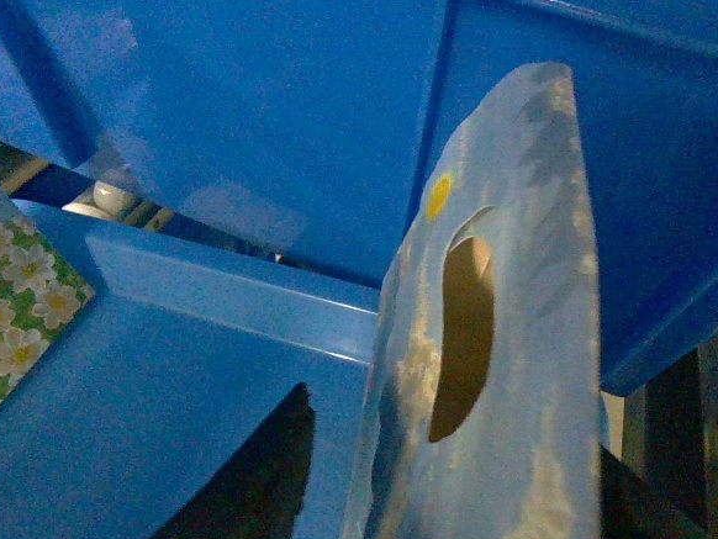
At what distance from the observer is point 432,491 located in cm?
7.4

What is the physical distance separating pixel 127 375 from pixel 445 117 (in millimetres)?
181

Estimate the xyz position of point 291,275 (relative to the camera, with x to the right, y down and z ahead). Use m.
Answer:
(-0.031, 0.003, 0.232)

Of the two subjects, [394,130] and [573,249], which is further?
[394,130]

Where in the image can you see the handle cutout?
(459,337)

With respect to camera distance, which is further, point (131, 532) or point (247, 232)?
point (247, 232)

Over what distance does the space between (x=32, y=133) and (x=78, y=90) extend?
0.047 m

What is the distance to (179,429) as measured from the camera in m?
0.213

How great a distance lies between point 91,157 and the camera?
0.811 feet

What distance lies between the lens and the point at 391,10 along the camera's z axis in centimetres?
13.0

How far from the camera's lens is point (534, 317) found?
0.065m

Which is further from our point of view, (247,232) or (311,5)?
(247,232)

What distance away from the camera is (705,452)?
197 mm

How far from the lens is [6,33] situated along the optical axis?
8.04 inches

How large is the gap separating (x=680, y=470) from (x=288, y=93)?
0.714 ft

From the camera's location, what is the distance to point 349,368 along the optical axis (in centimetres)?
23.1

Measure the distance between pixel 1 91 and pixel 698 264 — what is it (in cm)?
29.2

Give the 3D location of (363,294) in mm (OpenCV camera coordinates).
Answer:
(2, 11, 225)
